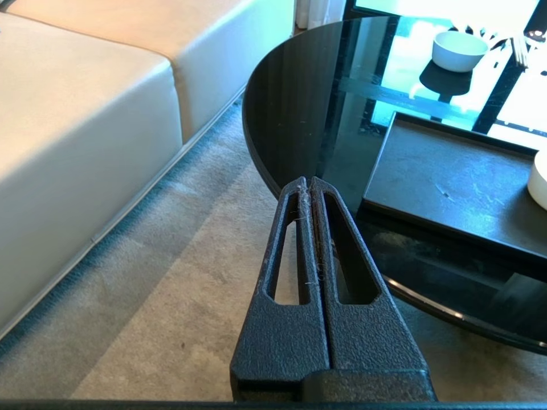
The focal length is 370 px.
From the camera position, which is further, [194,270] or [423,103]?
[194,270]

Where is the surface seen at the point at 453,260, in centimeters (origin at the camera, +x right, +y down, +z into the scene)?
(22.6, 7.0, 46.3)

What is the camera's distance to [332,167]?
1.892 feet

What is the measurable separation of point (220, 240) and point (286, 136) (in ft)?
1.604

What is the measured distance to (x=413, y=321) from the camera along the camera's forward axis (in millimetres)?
885

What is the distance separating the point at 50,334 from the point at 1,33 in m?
0.717

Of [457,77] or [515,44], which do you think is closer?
[457,77]

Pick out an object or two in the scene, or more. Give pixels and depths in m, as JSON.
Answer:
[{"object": "tray", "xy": [453, 188], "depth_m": 0.551}]

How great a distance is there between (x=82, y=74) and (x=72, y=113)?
0.497 feet

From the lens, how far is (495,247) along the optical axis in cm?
47.1

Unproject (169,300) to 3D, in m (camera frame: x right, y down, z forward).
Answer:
(-0.251, 0.232, 0.896)

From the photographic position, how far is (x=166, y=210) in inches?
43.63

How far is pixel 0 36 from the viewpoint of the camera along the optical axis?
0.881m

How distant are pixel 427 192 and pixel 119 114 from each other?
0.609 metres

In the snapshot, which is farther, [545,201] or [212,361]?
[212,361]

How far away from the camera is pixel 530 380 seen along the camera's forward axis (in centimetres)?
79.5

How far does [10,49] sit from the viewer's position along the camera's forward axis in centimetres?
83.7

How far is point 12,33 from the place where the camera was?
894 millimetres
